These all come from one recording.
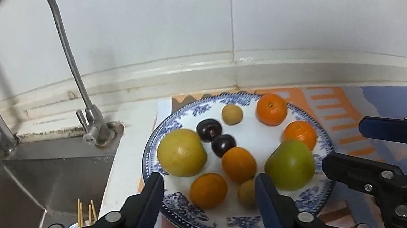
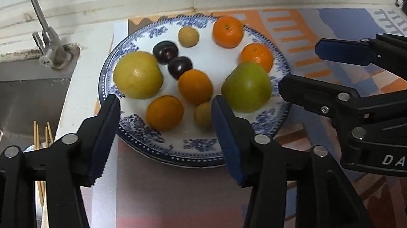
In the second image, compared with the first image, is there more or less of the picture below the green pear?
more
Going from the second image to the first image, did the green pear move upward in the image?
no
